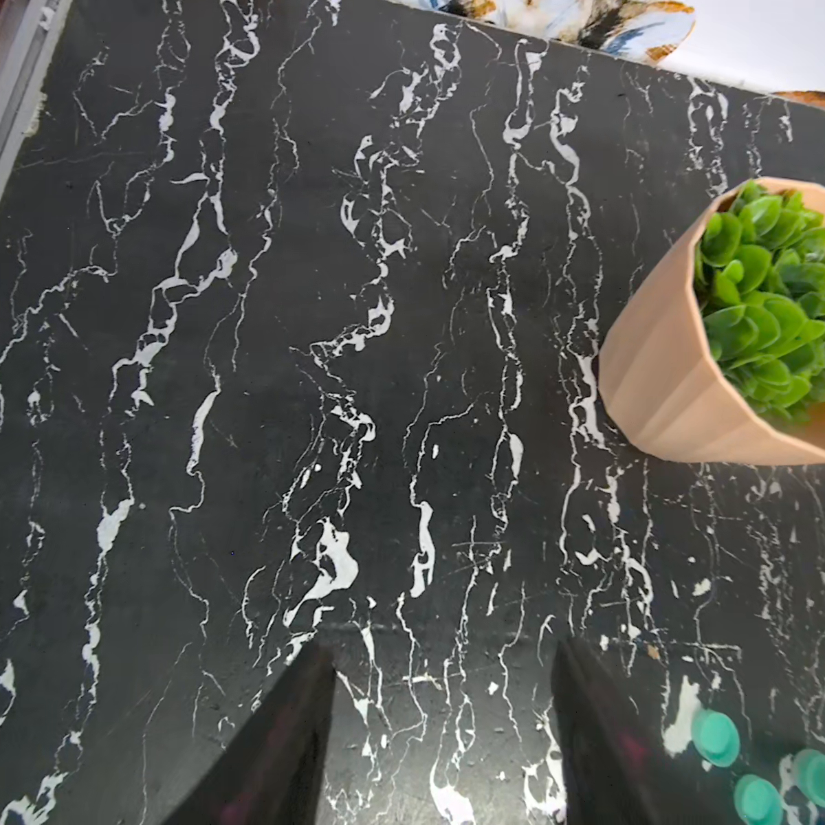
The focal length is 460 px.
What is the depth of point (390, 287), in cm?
31.3
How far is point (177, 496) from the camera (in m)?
0.26
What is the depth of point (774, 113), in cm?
41.4
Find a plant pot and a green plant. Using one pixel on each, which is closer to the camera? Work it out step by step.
Plant pot: pixel (676, 405), depth ≈ 23.2 cm
Green plant: pixel (772, 284), depth ≈ 20.6 cm
Compare the depths: 20.6 < 23.2
Closer: green plant
